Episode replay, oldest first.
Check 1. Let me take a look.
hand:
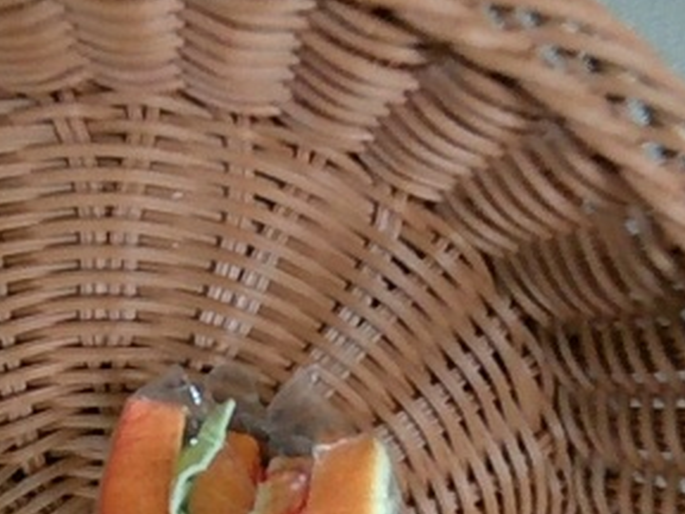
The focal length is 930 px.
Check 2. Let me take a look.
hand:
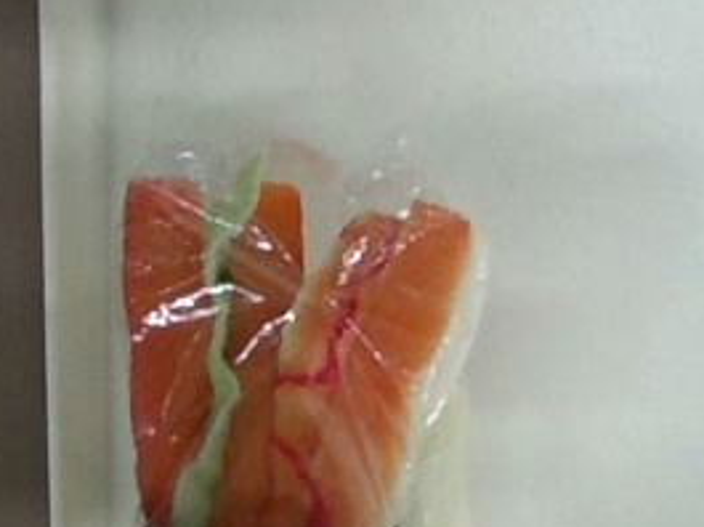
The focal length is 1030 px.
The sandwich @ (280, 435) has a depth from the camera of 0.139 m.
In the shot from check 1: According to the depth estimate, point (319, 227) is 0.186 m from the camera.
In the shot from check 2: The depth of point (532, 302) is 0.236 m.
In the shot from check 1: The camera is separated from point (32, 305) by 0.179 m.
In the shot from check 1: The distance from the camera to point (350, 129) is 0.177 m.
